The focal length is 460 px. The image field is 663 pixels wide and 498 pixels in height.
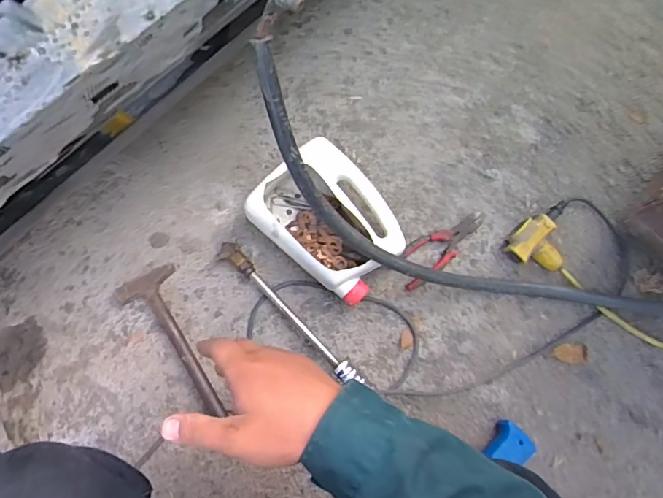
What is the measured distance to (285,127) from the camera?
20.37 inches

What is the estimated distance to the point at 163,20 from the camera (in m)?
0.365

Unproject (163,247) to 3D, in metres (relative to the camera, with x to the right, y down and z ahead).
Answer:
(-0.278, -0.003, 0.755)

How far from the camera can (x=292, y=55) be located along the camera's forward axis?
828mm

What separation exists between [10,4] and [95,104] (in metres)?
0.110

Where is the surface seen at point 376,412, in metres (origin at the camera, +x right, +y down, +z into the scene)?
(0.033, 0.119, 0.337)

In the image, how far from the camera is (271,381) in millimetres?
357

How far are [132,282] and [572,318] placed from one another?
70.9 cm

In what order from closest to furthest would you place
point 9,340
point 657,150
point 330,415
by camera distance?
1. point 330,415
2. point 9,340
3. point 657,150

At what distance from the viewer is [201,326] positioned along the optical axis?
0.730 metres

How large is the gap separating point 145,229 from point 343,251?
0.332 metres

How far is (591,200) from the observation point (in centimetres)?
79.6

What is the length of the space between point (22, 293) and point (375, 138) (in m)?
0.637

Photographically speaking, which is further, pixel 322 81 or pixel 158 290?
pixel 322 81

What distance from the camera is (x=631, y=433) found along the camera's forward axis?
2.376ft

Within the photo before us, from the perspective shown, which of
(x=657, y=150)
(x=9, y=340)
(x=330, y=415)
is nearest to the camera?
(x=330, y=415)

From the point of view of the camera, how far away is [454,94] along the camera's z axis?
2.744ft

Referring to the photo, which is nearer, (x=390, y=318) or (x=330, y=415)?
(x=330, y=415)

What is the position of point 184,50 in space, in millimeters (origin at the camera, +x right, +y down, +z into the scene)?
(-141, -190, 441)

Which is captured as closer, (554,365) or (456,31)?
(554,365)

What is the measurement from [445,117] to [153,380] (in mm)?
657

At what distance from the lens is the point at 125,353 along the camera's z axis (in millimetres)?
717

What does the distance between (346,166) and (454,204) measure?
0.667 ft
